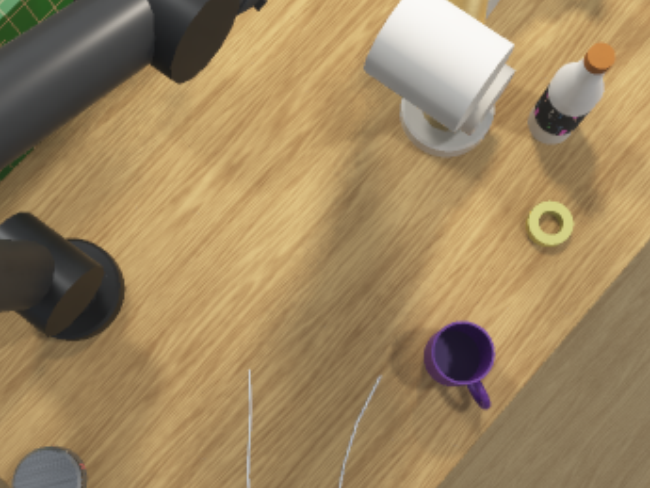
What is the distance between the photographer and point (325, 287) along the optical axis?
1.18 m

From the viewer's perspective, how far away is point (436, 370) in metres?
1.07

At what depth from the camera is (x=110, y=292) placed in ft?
3.74

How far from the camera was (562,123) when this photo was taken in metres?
1.12

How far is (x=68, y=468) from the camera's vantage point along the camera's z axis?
1102 millimetres

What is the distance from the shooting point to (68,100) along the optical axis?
70.8 cm

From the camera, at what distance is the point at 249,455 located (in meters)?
1.14

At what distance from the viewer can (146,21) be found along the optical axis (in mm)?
750

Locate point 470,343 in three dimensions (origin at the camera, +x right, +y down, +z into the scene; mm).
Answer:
(185, 127, 1158)
